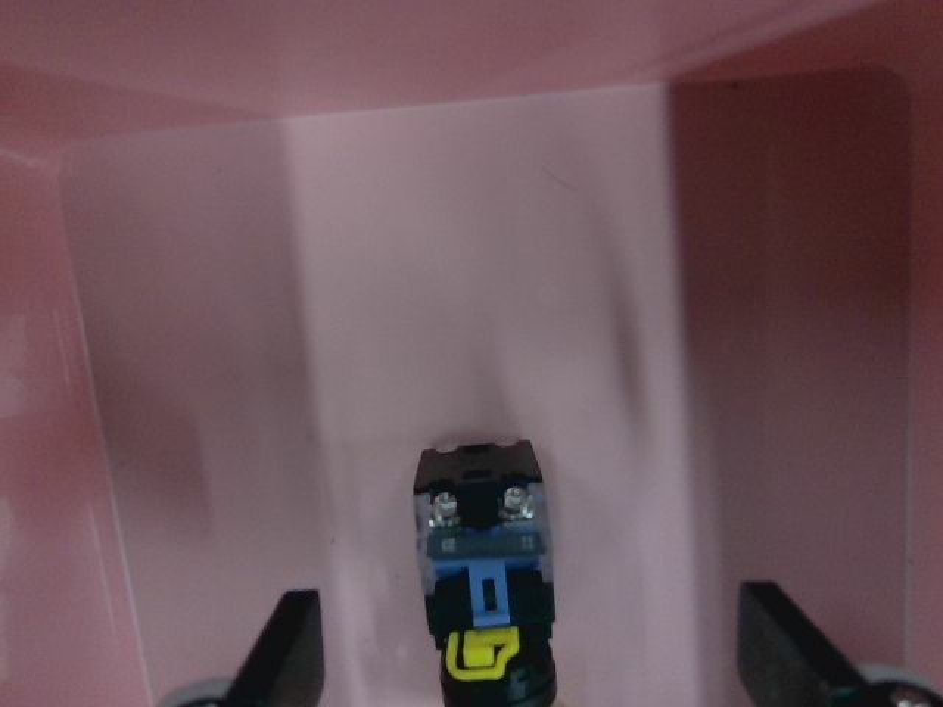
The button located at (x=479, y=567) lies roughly 0.016 m from the fingertips.
